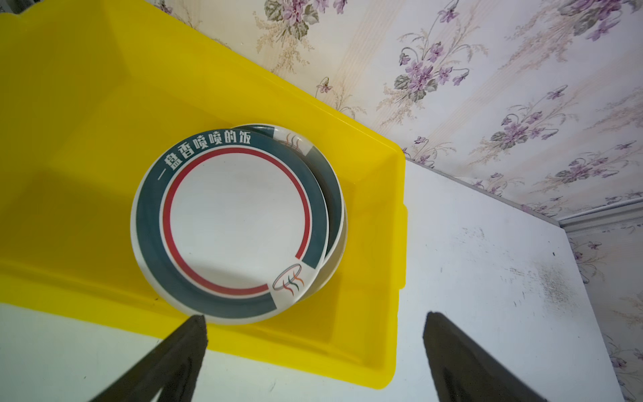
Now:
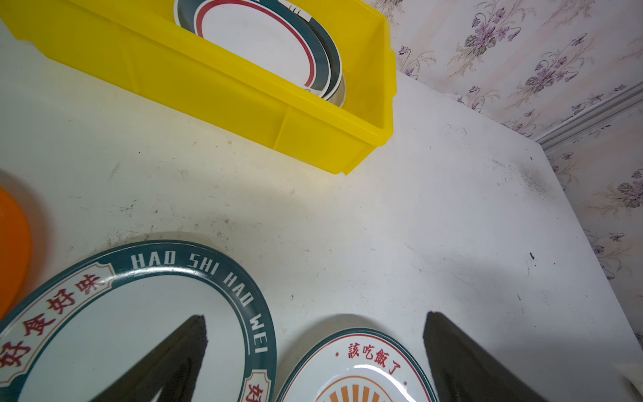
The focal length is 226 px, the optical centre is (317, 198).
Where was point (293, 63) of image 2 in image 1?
[283, 230]
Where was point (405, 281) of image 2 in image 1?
out of view
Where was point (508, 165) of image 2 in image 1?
[528, 271]
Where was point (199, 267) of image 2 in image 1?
out of view
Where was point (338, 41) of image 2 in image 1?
[344, 160]
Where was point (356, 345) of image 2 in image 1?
out of view
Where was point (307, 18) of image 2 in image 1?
[306, 149]
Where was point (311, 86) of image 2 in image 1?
[303, 262]
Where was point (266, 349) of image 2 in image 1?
out of view
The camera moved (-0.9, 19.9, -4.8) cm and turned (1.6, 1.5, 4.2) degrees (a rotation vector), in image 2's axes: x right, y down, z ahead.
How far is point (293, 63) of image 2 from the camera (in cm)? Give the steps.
In image 1: (283, 230)
Lens distortion: small, but non-square pixels can throw off triangulation
Estimated depth ≈ 28.4 cm
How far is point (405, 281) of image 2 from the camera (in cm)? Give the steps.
In image 1: out of view, so can't triangulate
Estimated depth ≈ 28.8 cm
